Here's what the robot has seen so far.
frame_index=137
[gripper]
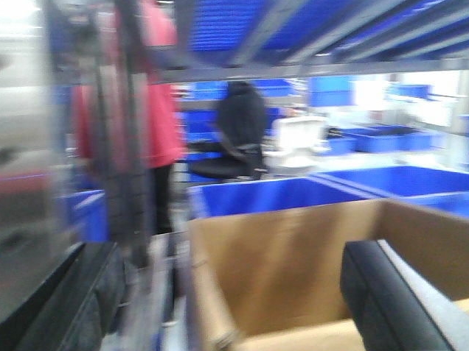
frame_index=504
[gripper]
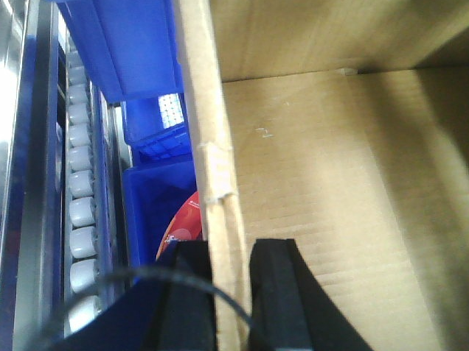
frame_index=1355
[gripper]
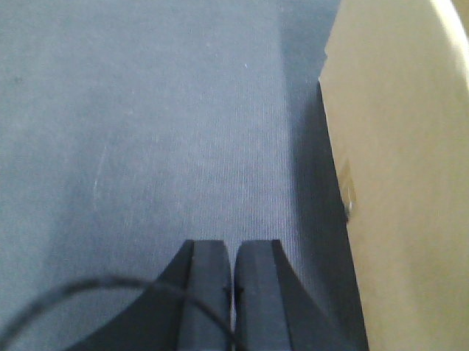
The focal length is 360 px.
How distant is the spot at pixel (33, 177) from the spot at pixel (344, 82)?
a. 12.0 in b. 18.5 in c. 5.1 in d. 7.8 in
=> a. 12.0 in
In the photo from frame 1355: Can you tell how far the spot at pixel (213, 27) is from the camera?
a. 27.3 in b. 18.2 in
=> b. 18.2 in
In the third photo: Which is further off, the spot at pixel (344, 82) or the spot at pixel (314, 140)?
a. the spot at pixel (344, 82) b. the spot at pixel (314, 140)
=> b. the spot at pixel (314, 140)
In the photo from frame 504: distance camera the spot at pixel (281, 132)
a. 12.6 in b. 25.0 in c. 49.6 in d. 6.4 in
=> a. 12.6 in
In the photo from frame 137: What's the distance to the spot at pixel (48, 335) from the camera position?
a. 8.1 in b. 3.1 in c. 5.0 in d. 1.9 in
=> b. 3.1 in
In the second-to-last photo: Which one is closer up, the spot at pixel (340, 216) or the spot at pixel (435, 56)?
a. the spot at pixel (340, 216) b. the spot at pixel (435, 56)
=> a. the spot at pixel (340, 216)
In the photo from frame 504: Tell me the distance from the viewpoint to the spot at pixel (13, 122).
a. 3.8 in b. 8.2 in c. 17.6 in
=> c. 17.6 in
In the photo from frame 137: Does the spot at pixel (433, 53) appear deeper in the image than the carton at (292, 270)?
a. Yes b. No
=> a. Yes
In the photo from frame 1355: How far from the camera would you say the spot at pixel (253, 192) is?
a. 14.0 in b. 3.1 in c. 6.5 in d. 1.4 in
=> a. 14.0 in
